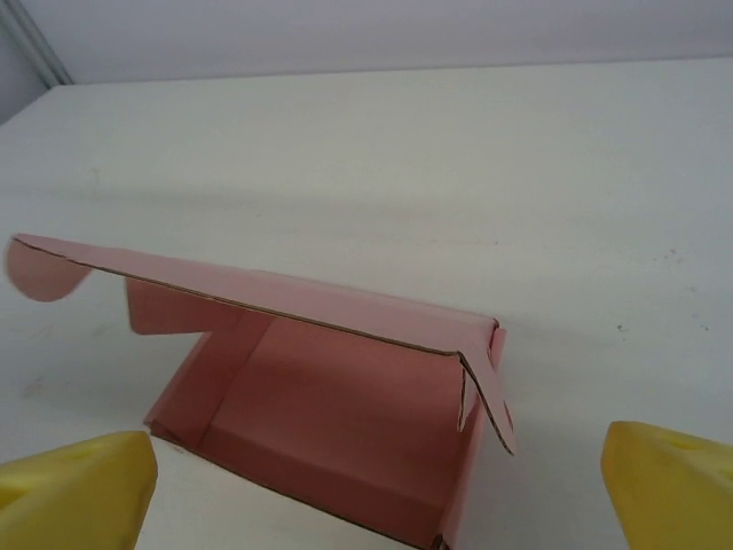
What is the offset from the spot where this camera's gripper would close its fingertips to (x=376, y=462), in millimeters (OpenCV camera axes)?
(3, 58, 129)

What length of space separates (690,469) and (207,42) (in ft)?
2.09

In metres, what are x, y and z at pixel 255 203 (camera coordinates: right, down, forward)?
(-0.096, -0.061, 0.379)

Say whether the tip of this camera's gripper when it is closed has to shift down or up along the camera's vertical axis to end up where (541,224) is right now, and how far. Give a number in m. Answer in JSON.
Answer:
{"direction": "up", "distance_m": 0.071}

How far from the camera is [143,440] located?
92 millimetres

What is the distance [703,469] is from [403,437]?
0.562 feet

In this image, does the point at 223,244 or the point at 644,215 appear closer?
the point at 644,215

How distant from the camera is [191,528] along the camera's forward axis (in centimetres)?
21.6

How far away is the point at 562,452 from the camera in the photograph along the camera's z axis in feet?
0.70

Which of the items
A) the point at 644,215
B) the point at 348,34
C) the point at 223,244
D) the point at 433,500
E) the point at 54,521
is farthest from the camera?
the point at 348,34

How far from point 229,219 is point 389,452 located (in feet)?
0.77

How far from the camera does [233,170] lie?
1.373 feet

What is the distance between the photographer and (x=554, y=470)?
0.21 m

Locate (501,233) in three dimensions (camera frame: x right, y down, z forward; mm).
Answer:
(93, -29, 314)

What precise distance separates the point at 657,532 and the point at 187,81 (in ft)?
2.12

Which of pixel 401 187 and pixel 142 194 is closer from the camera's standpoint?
pixel 401 187

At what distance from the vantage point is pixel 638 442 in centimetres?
8.2

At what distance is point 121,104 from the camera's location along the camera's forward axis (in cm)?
56.1

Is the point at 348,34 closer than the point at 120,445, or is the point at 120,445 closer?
the point at 120,445

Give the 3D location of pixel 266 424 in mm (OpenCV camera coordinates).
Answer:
(-57, 82, 246)

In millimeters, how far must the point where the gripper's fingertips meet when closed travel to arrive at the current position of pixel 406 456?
141

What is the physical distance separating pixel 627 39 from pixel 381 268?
0.37 m

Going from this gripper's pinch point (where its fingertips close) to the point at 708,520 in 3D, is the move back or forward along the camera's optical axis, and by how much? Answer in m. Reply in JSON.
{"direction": "back", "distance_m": 0.027}

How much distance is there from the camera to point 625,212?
309mm

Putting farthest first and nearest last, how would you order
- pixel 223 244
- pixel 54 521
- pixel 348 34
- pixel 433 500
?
pixel 348 34 > pixel 223 244 > pixel 433 500 > pixel 54 521

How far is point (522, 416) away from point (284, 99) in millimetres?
418

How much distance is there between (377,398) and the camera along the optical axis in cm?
24.6
